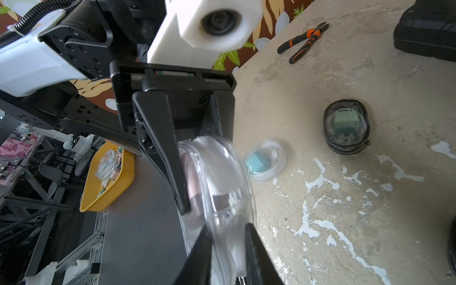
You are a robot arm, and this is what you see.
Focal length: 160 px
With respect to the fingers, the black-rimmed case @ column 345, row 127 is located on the right.
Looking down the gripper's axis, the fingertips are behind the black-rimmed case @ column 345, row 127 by 23.4 centimetres.
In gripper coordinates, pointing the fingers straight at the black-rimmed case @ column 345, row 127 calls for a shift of 23.3 centimetres to the right and 3.0 centimetres down.
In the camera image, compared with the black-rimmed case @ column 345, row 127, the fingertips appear lower.
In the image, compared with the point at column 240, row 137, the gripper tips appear lower.
